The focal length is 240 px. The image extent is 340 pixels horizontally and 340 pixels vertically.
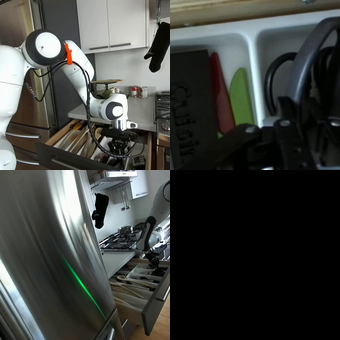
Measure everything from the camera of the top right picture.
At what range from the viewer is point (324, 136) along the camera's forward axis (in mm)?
118

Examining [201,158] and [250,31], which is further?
[250,31]

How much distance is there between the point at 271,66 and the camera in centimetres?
18.7

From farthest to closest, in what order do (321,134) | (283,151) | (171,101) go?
1. (171,101)
2. (321,134)
3. (283,151)

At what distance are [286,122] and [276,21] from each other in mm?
83

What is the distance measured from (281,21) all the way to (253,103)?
75 millimetres

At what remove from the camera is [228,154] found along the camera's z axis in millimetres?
100

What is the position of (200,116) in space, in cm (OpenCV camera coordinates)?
(-4.7, 2.7, 20.9)

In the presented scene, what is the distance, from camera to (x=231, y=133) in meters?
0.12

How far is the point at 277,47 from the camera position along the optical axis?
20.5cm

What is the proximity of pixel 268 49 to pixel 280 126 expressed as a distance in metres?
0.09

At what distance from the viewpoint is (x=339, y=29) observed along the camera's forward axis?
0.15 meters

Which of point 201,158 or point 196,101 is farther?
point 196,101

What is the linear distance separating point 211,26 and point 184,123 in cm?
8.6

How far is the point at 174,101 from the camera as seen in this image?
0.20m

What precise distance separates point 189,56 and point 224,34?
1.50 inches

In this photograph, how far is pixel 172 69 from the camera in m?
0.20

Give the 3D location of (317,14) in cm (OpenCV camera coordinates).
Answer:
(4.4, -5.0, 17.5)

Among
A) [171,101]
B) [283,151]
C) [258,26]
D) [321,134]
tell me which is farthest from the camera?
[171,101]

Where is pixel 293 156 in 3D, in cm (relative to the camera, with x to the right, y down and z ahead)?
(1.5, 2.8, 9.4)

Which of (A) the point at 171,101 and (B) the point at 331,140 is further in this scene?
(A) the point at 171,101

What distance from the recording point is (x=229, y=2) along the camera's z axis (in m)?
0.14

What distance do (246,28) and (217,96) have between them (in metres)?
0.07
